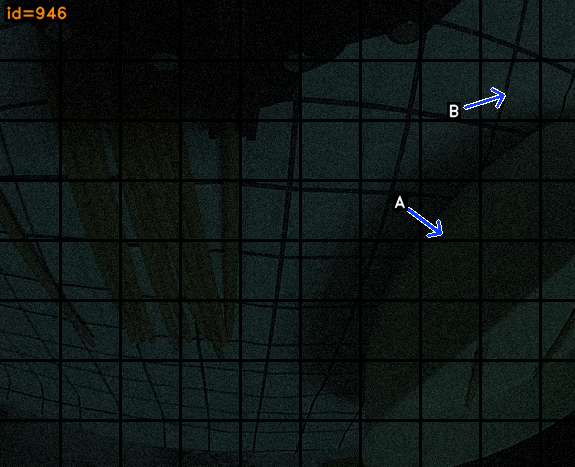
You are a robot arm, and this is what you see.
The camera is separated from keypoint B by 12 cm.
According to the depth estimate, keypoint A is 14 cm from the camera.
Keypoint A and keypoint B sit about 7 cm from each other.
